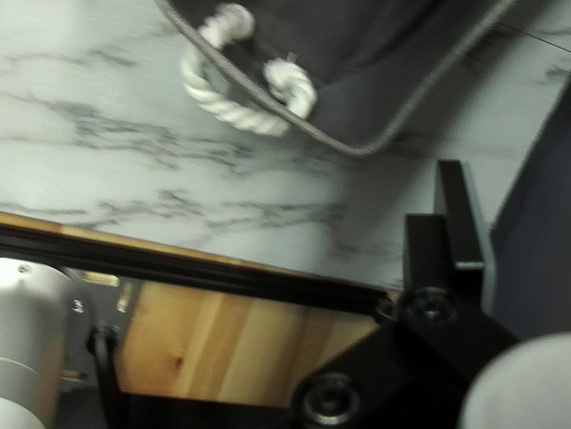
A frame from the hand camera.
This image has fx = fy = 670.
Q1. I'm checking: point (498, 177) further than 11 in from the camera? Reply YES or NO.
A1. YES

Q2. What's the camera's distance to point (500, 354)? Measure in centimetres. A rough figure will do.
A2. Roughly 9 cm from the viewpoint.

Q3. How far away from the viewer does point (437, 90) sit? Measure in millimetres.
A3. 576 mm.

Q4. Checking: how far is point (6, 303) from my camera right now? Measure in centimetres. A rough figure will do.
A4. About 53 cm from the camera.

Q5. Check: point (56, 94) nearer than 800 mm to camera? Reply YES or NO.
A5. YES

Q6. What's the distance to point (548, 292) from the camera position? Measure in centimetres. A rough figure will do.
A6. About 62 cm.

